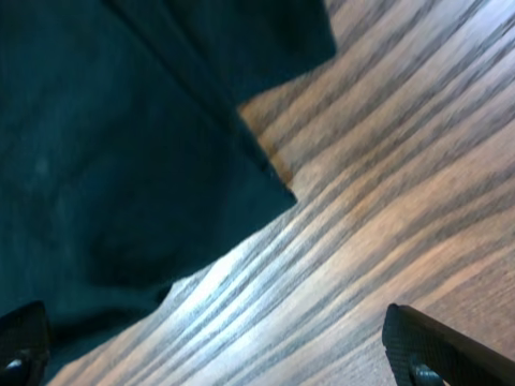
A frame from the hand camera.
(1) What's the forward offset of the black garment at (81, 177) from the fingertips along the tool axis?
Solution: Approx. 0.03 metres.
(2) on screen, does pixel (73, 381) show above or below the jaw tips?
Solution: Below.
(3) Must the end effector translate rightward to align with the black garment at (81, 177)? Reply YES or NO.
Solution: NO
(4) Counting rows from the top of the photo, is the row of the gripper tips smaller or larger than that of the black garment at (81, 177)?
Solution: Larger.
